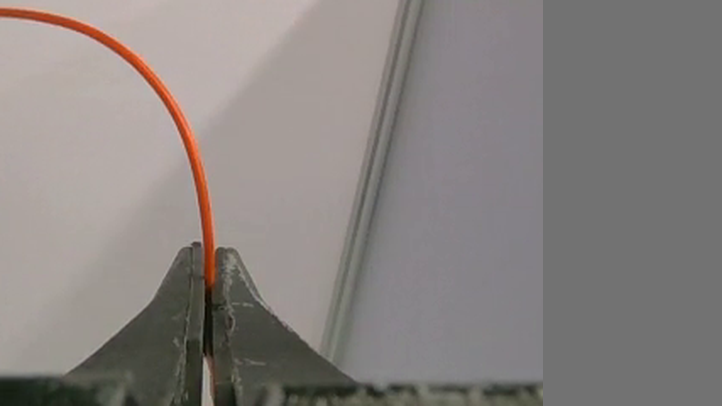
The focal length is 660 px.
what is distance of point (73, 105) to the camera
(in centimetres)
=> The camera depth at point (73, 105) is 71.5 cm.
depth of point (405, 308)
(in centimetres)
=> The camera is separated from point (405, 308) by 104.2 cm.
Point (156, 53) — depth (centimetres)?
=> Along the camera's viewing axis, point (156, 53) is 75.3 cm out.
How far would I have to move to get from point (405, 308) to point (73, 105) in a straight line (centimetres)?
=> The 3D distance between point (405, 308) and point (73, 105) comes to 60.0 cm.
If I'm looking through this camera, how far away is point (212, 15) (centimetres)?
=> Point (212, 15) appears at a camera distance of 78.0 cm.
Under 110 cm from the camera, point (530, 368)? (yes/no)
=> Yes.
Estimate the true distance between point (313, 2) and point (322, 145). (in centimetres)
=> Between point (313, 2) and point (322, 145), the distance is 20.9 cm.
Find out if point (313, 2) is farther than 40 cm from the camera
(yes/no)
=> Yes.
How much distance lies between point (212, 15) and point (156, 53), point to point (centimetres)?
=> The real-world distance between point (212, 15) and point (156, 53) is approximately 8.4 cm.
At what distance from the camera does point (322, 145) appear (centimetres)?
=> Looking through the camera, point (322, 145) is about 97.6 cm away.
